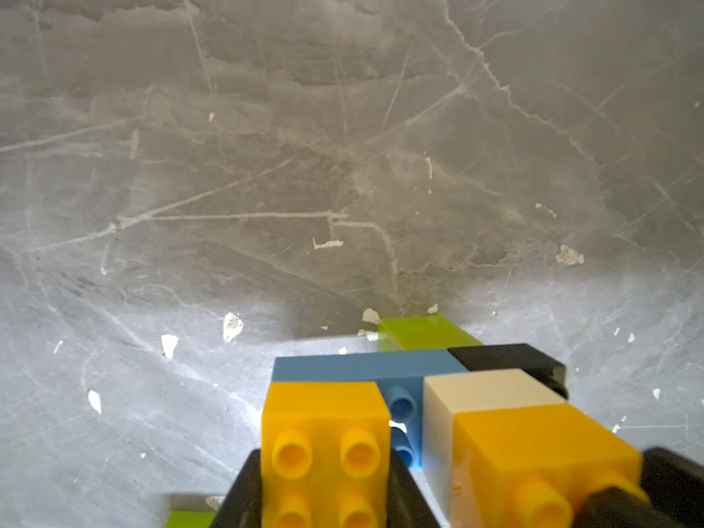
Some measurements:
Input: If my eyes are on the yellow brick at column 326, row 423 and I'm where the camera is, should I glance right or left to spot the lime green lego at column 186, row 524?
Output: Left
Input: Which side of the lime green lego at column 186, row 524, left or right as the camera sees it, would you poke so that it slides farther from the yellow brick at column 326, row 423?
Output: Right
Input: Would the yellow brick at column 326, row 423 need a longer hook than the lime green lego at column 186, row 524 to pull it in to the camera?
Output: No
